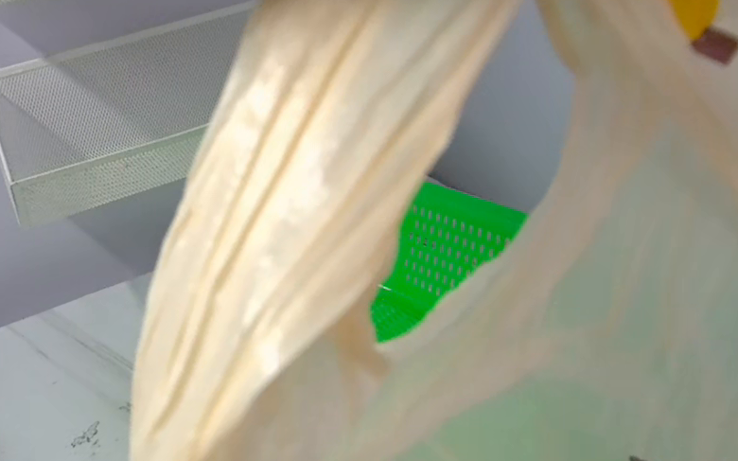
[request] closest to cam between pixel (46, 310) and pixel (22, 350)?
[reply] Pixel (22, 350)
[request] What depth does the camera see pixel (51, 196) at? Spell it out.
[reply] Forty-four centimetres
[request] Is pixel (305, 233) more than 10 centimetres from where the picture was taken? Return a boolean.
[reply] False
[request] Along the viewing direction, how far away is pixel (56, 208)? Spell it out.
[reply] Forty-five centimetres
